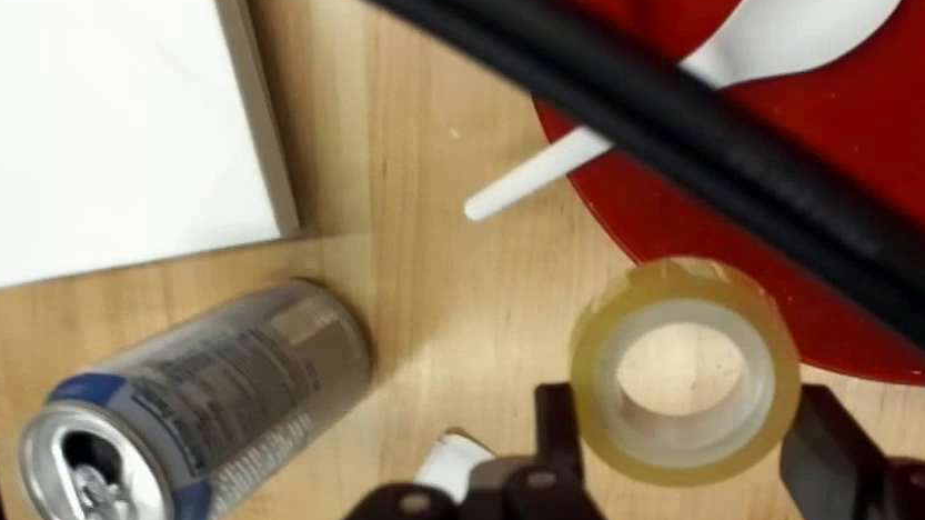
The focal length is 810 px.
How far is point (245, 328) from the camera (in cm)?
29.6
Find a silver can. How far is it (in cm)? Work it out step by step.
Position in the image: (238, 387)
Endpoints: (34, 508), (368, 344)
Size in the image = √((368 − 34)² + (508 − 344)²) = 372 px
Physical size ≈ 13.2 cm
Depth = focal length × physical size / size in the image = 810 × 13.2 / 372 = 28.7 cm
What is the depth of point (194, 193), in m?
0.306
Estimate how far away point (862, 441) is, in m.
0.140
